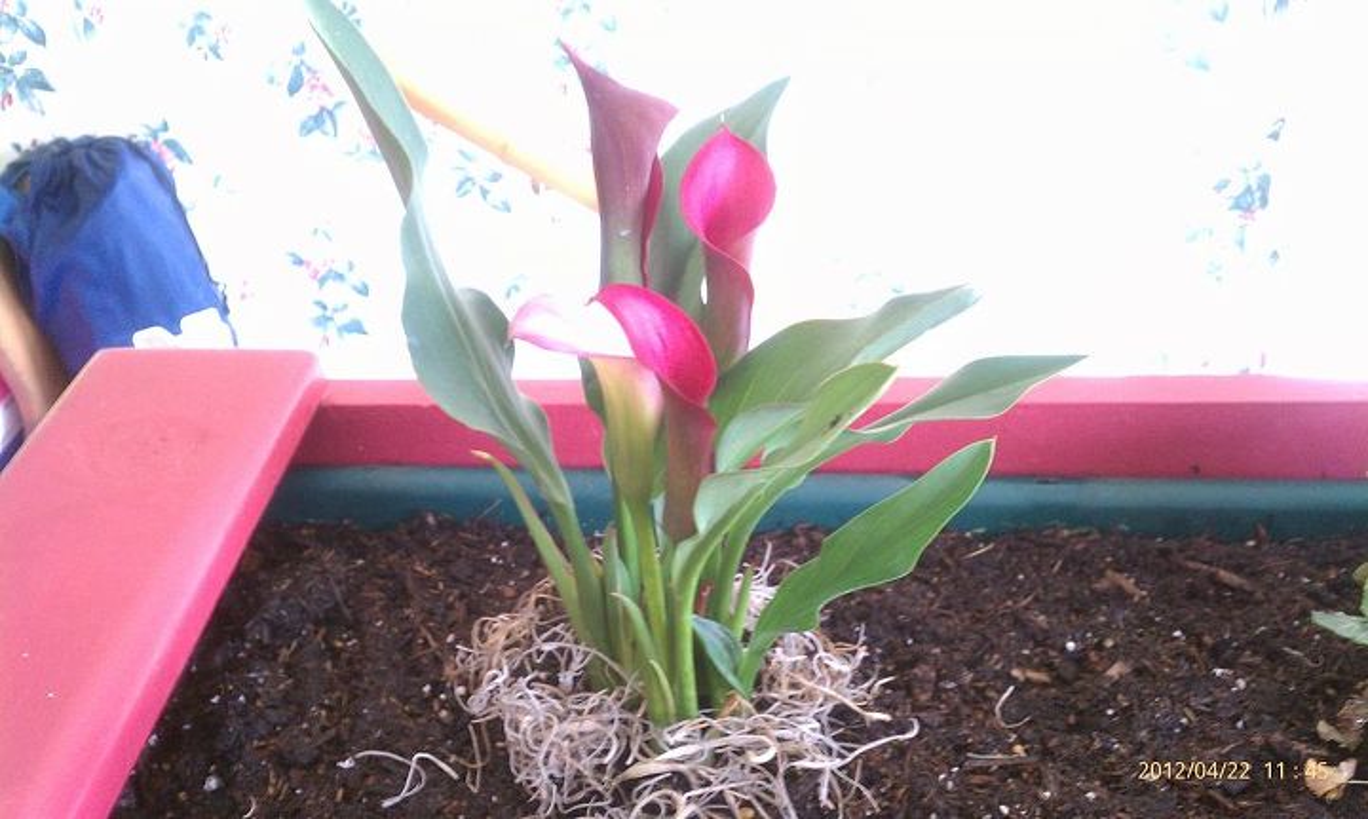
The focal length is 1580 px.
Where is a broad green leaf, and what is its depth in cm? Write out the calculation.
Position in the image: (829, 350)
Edge pixels: (709, 403), (971, 291)
Apparent size = sqrt((971 - 709)^2 + (403 - 291)^2) = 285 px
True size ≈ 12.4 cm
Distance = focal length * true size / apparent size = 1580 * 12.4 / 285 = 68.7 cm
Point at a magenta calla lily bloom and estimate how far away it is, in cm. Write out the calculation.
Position in the image: (641, 384)
Edge pixels: (591, 301), (692, 531)
Apparent size = sqrt((692 - 591)^2 + (531 - 301)^2) = 251 px
True size ≈ 9.7 cm
Distance = focal length * true size / apparent size = 1580 * 9.7 / 251 = 61.1 cm
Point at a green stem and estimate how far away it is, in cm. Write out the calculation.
Position in the image: (650, 572)
Edge pixels: (639, 506), (667, 675)
Apparent size = sqrt((667 - 639)^2 + (675 - 506)^2) = 171 px
True size ≈ 7.9 cm
Distance = focal length * true size / apparent size = 1580 * 7.9 / 171 = 73.0 cm
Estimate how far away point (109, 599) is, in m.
0.799
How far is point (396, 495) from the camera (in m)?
0.976
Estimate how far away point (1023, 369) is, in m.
0.684
